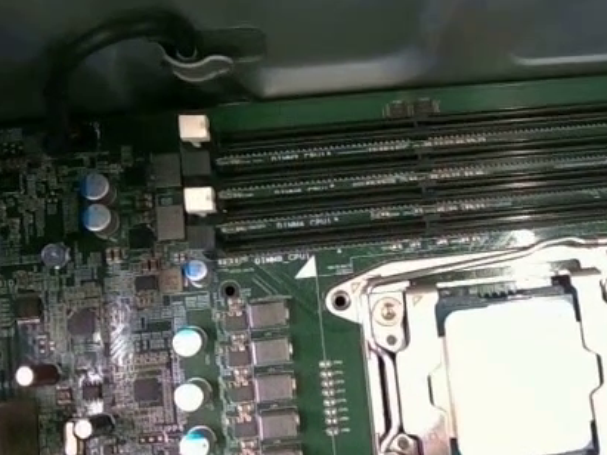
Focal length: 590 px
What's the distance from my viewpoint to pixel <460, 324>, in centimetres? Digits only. 16.2
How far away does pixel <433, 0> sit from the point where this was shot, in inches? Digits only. 5.7
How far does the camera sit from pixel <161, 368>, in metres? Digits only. 0.169
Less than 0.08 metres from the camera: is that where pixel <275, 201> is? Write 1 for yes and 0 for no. 0
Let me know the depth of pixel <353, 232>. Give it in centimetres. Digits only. 17.4
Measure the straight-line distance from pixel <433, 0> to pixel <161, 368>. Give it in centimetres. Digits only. 12.2
